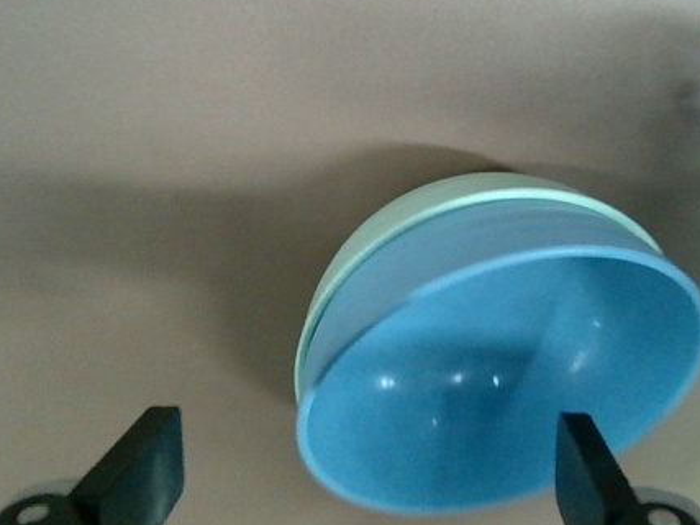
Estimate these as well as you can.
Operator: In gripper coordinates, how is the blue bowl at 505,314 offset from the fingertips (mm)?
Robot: right 49 millimeters, up 10 millimeters, forward 96 millimeters
